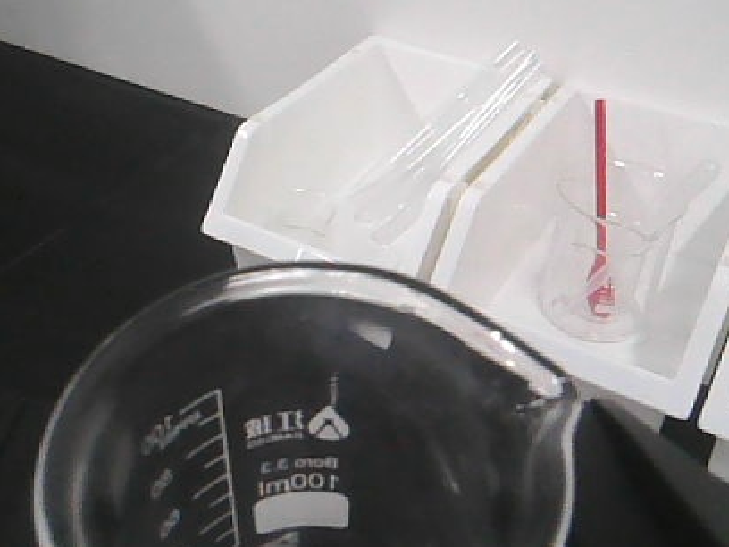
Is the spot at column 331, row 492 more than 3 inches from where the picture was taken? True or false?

true

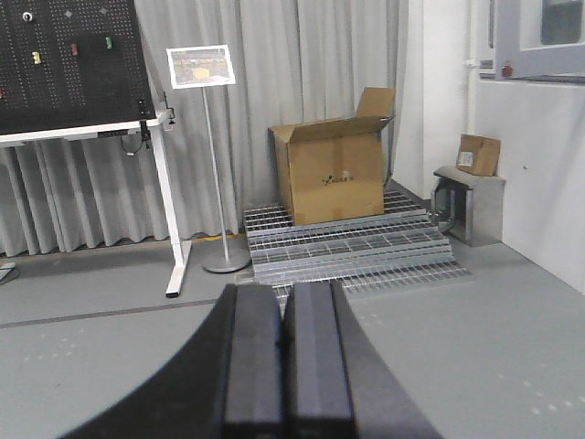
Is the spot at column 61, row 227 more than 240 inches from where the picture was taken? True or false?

false

